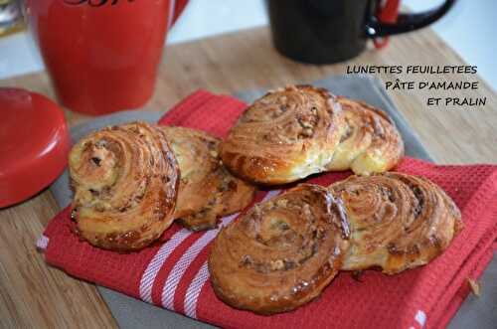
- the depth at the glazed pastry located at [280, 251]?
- about 20.3 in
